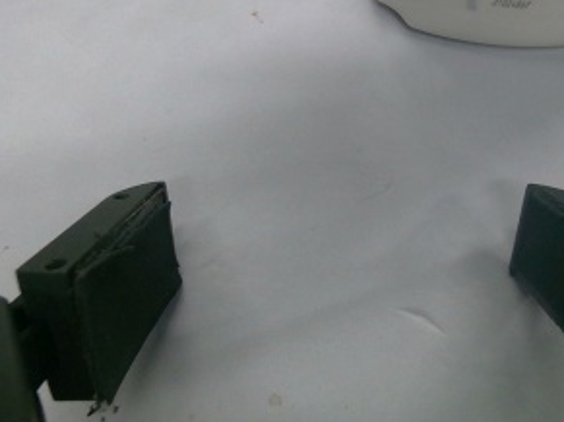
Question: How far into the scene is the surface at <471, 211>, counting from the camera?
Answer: I'd say 10.5 cm.

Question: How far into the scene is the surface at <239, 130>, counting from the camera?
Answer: I'd say 11.9 cm.

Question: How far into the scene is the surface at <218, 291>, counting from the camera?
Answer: I'd say 10.1 cm.

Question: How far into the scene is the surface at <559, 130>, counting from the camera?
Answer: I'd say 11.3 cm.

